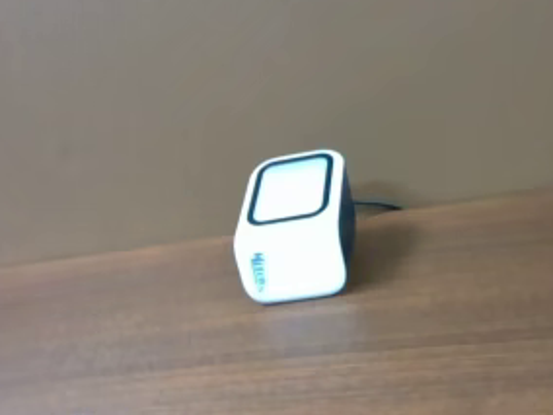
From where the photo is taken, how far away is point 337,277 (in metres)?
0.505

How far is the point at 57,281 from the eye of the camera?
2.387ft

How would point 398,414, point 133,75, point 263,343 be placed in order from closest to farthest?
point 398,414 < point 263,343 < point 133,75

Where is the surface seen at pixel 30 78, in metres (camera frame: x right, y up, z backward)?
(-0.240, 0.128, -0.693)

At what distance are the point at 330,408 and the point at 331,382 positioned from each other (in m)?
0.024

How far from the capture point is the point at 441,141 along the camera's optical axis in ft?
1.938

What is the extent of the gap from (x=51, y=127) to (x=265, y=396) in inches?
16.47

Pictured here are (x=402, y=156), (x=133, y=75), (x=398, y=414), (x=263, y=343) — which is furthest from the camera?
(x=133, y=75)

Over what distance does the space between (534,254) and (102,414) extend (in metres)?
0.341

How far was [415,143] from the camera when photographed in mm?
600

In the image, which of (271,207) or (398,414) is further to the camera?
(271,207)

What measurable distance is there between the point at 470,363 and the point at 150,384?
0.768 ft

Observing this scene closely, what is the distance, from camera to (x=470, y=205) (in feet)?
1.938

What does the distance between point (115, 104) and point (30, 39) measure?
9.7cm

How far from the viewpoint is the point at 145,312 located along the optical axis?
1.949 ft

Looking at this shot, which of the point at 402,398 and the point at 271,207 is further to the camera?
the point at 271,207

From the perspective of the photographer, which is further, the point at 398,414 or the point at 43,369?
the point at 43,369

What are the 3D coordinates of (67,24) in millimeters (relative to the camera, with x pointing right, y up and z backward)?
(-193, 173, -654)

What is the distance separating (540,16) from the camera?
51.5 cm

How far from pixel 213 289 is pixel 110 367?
0.112m

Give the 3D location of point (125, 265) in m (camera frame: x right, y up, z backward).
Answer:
(-0.155, -0.063, -0.712)

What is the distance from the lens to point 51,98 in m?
0.697

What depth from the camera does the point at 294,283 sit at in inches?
20.35
